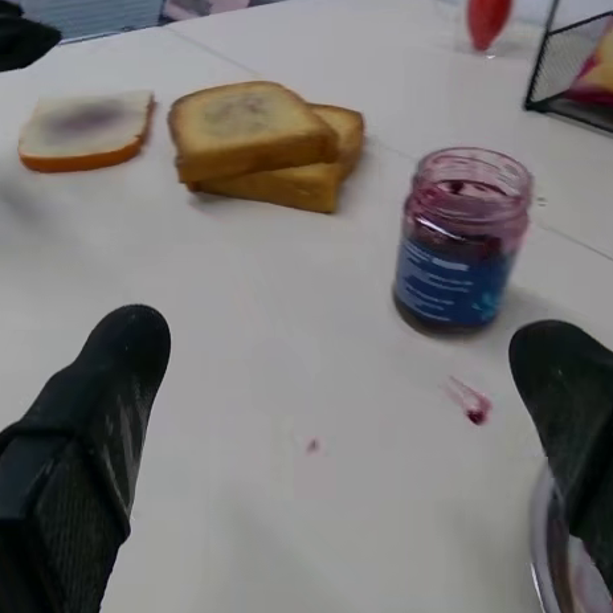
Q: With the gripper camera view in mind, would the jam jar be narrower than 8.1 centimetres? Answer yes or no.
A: Yes
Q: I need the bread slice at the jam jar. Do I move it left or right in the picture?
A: right
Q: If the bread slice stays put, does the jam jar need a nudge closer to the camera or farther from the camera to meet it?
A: farther
